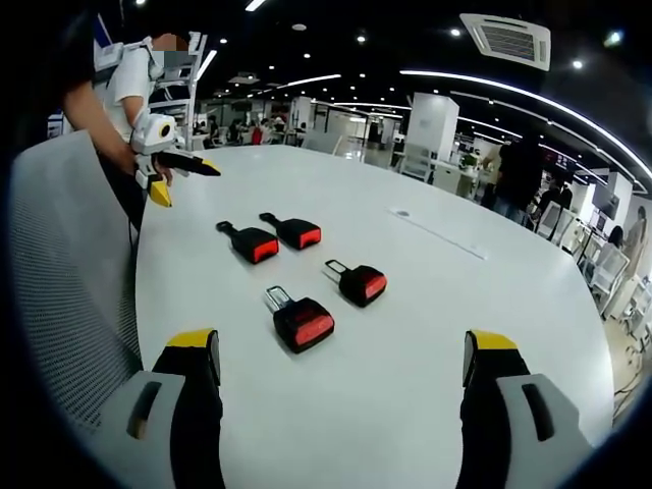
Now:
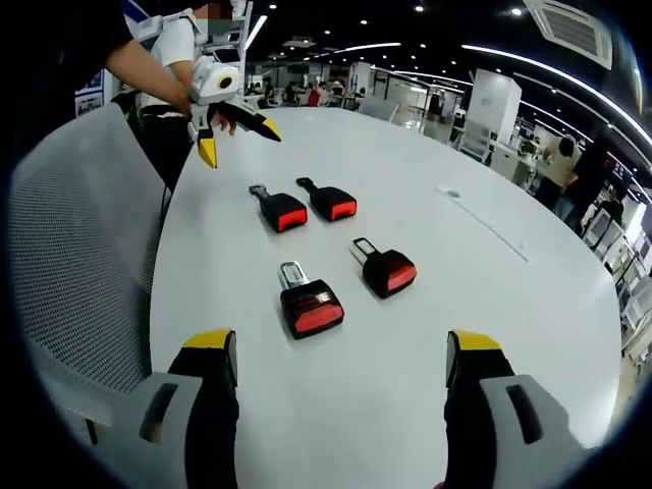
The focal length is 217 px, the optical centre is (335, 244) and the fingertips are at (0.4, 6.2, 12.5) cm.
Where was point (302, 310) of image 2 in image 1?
[298, 324]
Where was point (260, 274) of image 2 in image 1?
[245, 303]
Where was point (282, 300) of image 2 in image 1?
[275, 320]
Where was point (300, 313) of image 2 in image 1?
[296, 327]
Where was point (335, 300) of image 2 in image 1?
[325, 311]
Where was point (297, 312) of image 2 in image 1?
[294, 327]
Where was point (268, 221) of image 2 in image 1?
[242, 254]
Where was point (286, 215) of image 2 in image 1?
[260, 246]
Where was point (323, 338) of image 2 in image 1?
[319, 348]
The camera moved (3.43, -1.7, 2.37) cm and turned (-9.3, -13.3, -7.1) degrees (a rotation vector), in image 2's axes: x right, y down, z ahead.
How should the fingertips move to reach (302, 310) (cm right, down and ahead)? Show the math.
Same point in image 1: (298, 324)
Lens distortion: small
With the camera's turn undone = (298, 324) rotated by (9.3, 13.3, 7.1) degrees = (342, 283)
Shift in x = 342 - 302 = 40 px
Pixels from centre = 342 - 335 = 7 px
Depth = (focal length × move right - pixels from centre × move ahead) / shift = (217 × 3.43 - 7 × 2.37) / 40 = (744.31 - 16.59) / 40 = 727.72 / 40 = 18.2 cm
Right of the camera ≈ -2.9 cm
Down from the camera ≈ 5.8 cm
Offset = (right, down, depth) - fingertips = (-2.9, 5.8, 18.2) - (0.4, 6.2, 12.5) = (-3.3, -0.4, 5.7) cm
Between the fingers? no
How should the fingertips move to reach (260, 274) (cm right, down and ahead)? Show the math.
Same point in image 1: (245, 303)
Lens distortion: too large to triangulate
Depth by eye ≈ 24.7 cm
Right of the camera ≈ -8.9 cm
Down from the camera ≈ 3.6 cm
Offset = (right, down, depth) - fingertips = (-8.9, 3.6, 24.7) - (0.4, 6.2, 12.5) = (-9.3, -2.6, 12.2) cm
Between the fingers? no
